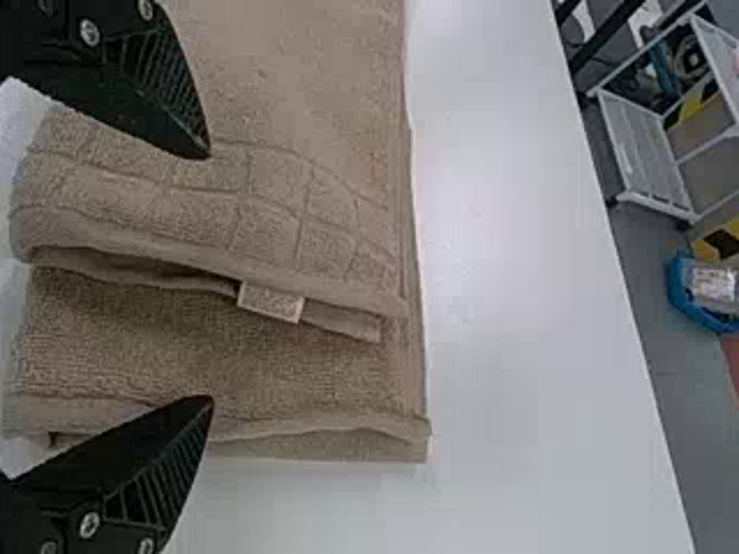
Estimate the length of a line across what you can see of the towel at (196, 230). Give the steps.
Real span ≈ 17.4 cm
Endpoints: (12, 230), (412, 230)
Span in pixels = 412 - 12 = 400 px
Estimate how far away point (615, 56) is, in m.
2.39
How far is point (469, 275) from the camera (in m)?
0.30
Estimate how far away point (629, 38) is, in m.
2.52
